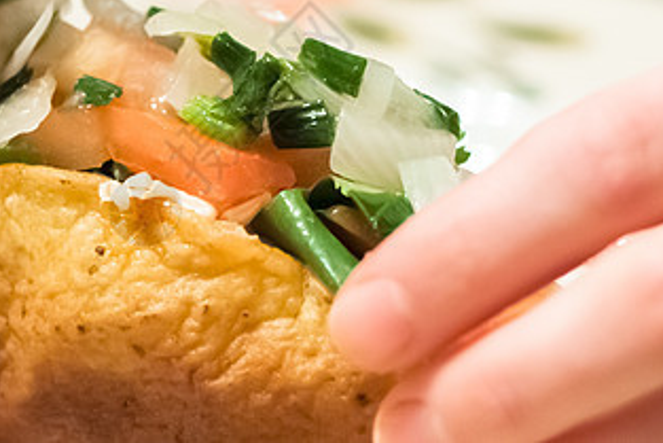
Ranking point (354, 314) and point (284, 140) by depth, the farther comes out as point (284, 140).
The camera depth at the green herb garnish at (306, 238) is 207 millimetres.
In this image, the depth of the diced tomato at (191, 157) is roughly 217 millimetres.
The depth of point (140, 151) is 219 millimetres.
The estimated distance from the green herb garnish at (306, 238) to the diced tomato at (191, 157) is 21 millimetres.
